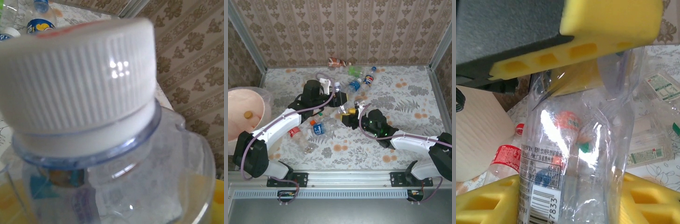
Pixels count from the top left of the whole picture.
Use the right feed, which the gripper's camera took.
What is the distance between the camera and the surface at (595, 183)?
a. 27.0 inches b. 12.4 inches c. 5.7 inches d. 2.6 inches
d. 2.6 inches
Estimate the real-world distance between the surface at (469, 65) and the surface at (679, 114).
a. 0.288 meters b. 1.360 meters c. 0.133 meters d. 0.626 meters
a. 0.288 meters
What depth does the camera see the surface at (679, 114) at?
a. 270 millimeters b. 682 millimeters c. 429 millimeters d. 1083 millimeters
a. 270 millimeters
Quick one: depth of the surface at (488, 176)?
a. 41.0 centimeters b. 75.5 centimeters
a. 41.0 centimeters
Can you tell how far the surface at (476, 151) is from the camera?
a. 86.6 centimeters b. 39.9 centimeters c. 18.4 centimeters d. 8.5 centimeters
b. 39.9 centimeters
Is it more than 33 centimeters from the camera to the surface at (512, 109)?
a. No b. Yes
b. Yes
